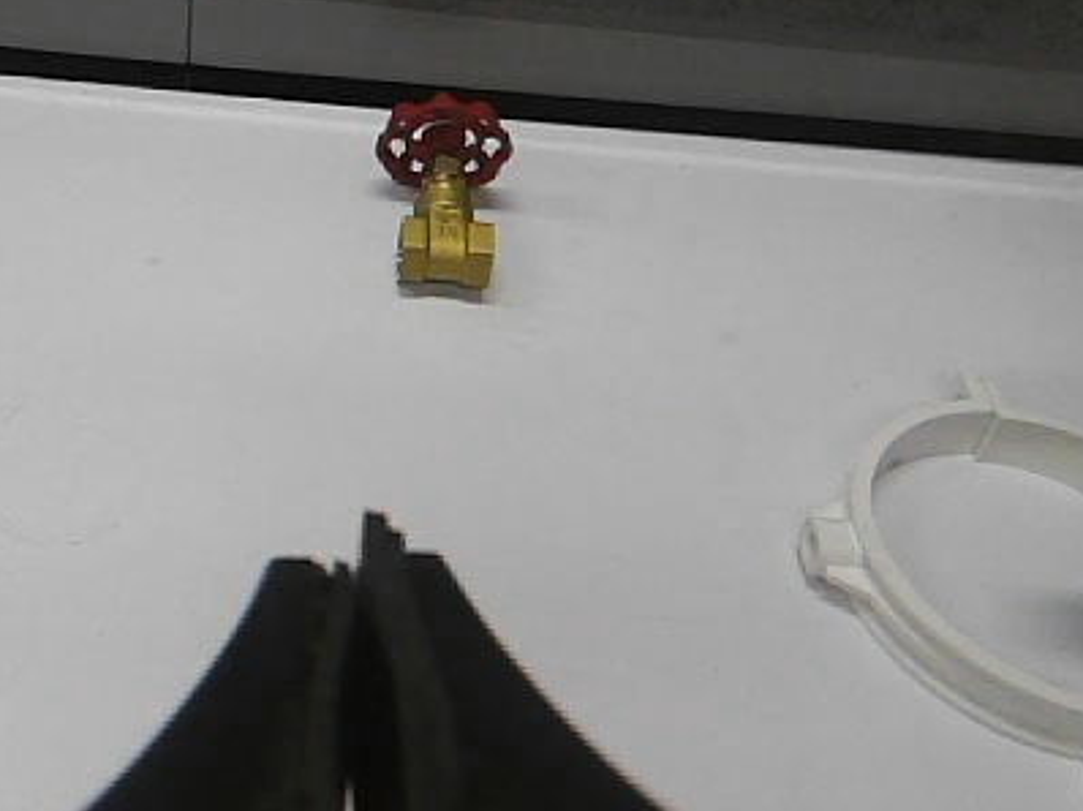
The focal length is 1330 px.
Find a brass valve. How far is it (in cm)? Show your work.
Position in the image: (442, 145)
Endpoints: (433, 278), (449, 96)
Size in pixels = sqrt((449 - 433)**2 + (278 - 96)**2) = 183 px
Physical size ~ 7.0 cm
Distance = focal length * physical size / size in pixels = 1330 * 7.0 / 183 = 50.9 cm
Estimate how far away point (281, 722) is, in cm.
9.0
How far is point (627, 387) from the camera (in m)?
0.464
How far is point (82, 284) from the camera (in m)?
0.479
